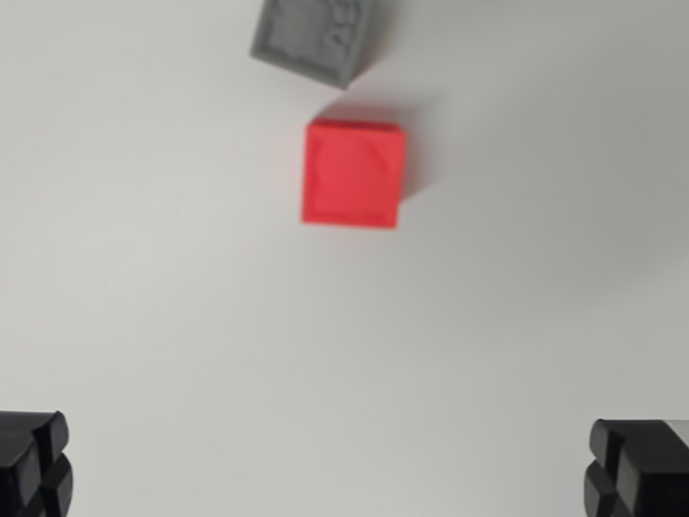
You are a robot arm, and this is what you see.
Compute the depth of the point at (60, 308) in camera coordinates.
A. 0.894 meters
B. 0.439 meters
B
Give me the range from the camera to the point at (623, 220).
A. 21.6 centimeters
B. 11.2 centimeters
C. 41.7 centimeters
C
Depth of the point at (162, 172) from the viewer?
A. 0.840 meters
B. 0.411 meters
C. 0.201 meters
B
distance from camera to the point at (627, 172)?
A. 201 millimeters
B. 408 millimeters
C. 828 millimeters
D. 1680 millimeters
B
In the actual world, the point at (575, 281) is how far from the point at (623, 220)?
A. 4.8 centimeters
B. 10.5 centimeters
A
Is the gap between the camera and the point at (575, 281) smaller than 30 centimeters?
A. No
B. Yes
A
